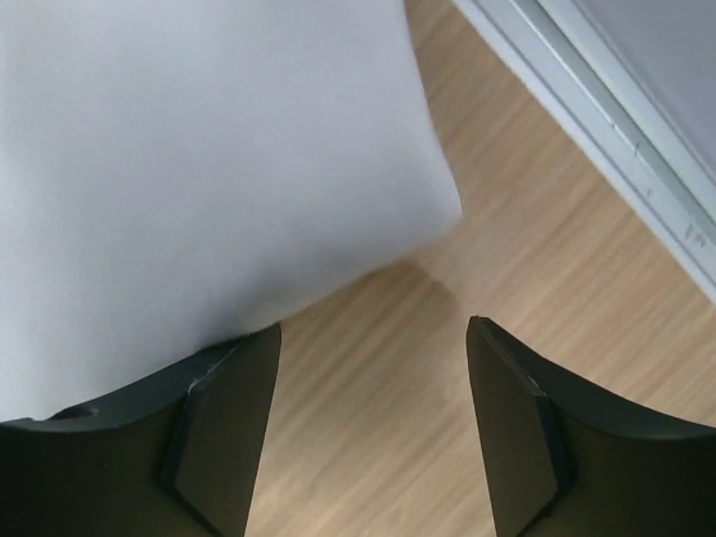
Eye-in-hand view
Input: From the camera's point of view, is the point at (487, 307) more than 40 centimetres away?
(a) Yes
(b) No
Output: b
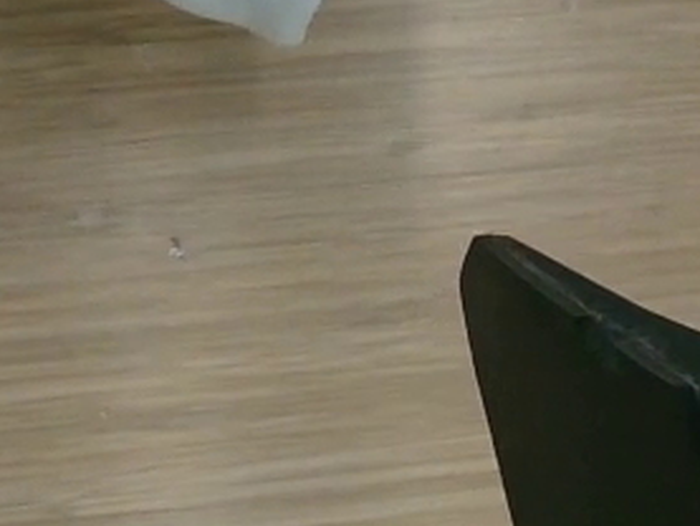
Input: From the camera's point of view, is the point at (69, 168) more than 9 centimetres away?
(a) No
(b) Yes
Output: b
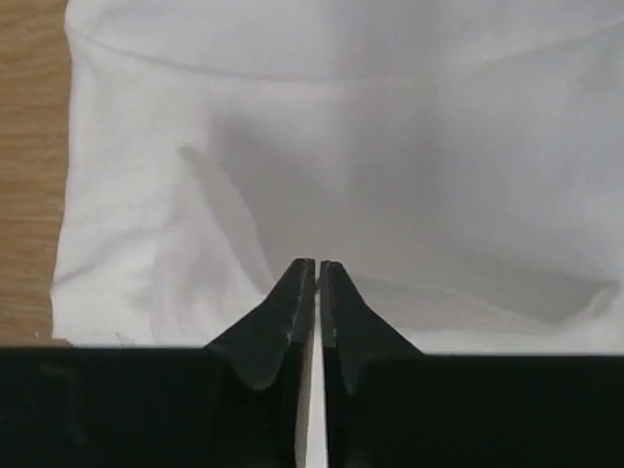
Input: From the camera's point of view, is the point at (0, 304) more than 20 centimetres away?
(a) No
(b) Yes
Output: b
